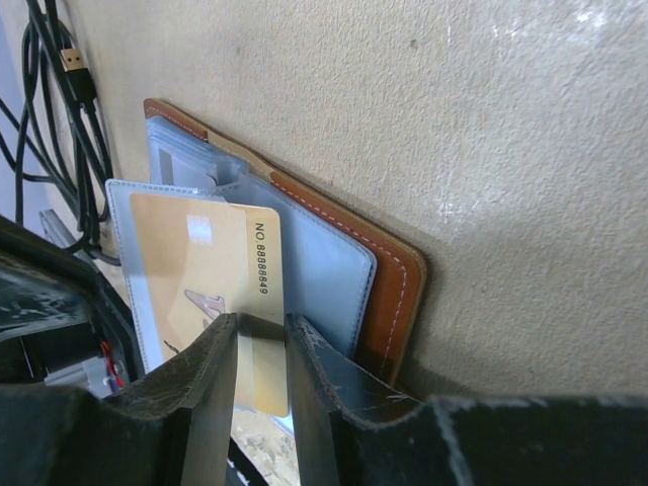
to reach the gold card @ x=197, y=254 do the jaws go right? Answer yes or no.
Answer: No.
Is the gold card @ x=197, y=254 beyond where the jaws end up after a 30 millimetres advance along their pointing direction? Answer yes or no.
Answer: No.
